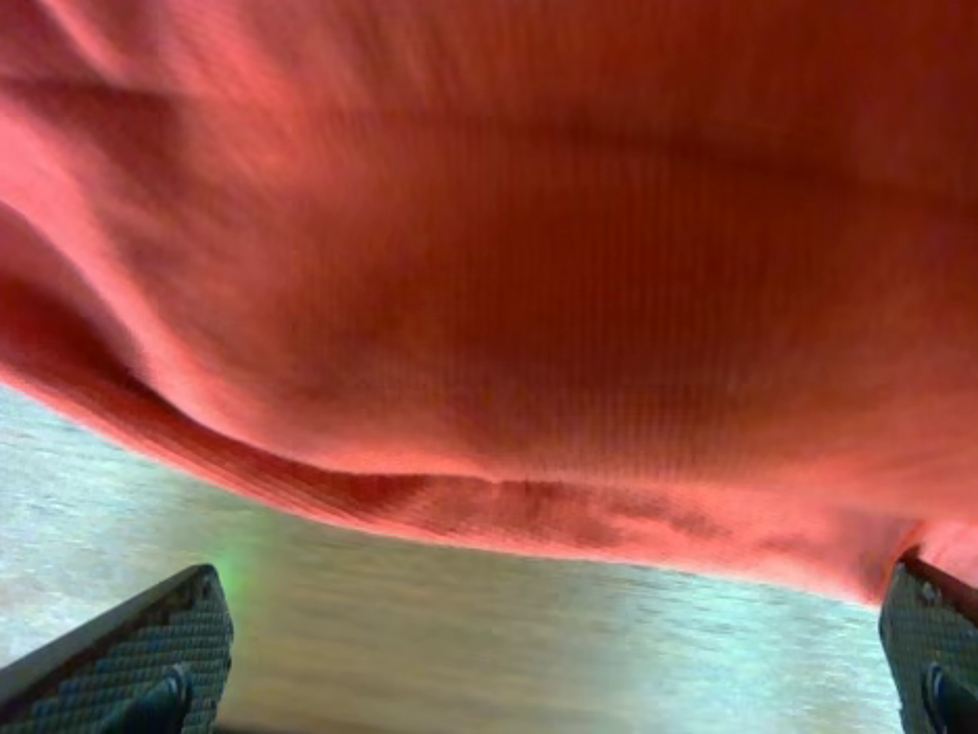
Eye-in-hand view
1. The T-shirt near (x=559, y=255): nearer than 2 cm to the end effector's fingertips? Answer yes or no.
No.
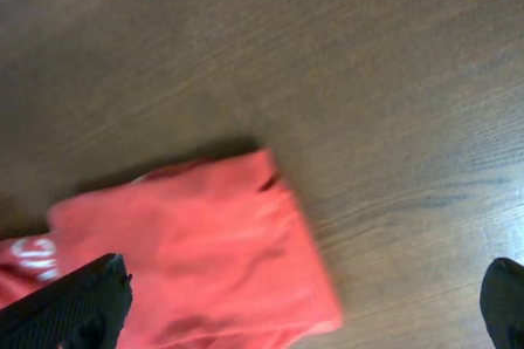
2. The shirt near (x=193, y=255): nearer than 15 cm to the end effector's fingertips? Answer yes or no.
No.
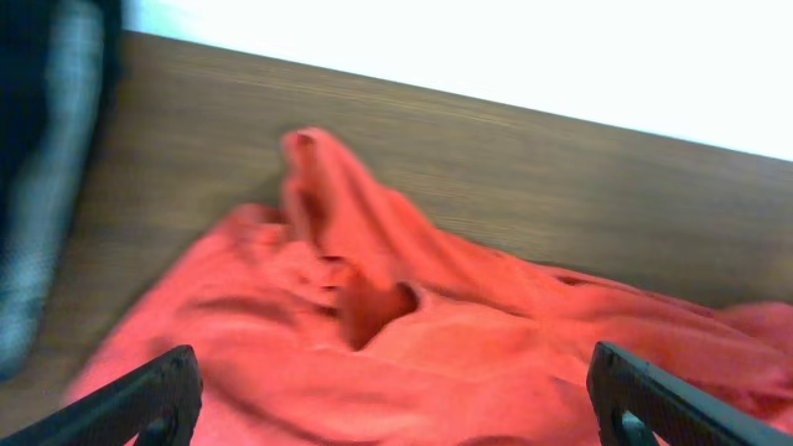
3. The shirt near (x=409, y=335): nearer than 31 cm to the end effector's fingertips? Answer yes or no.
Yes.
